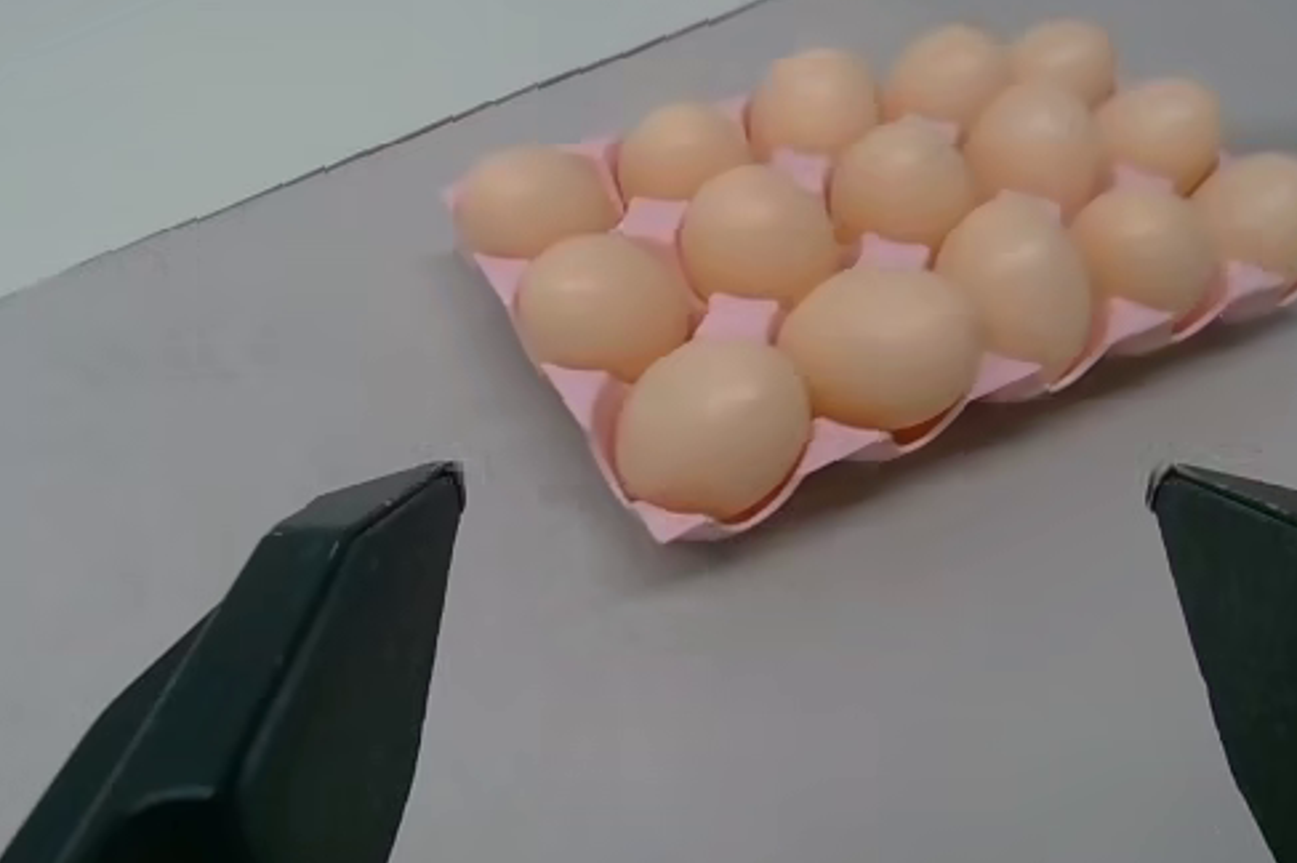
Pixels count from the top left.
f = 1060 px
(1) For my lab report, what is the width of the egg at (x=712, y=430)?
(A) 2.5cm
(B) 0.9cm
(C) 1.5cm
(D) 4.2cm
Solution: D
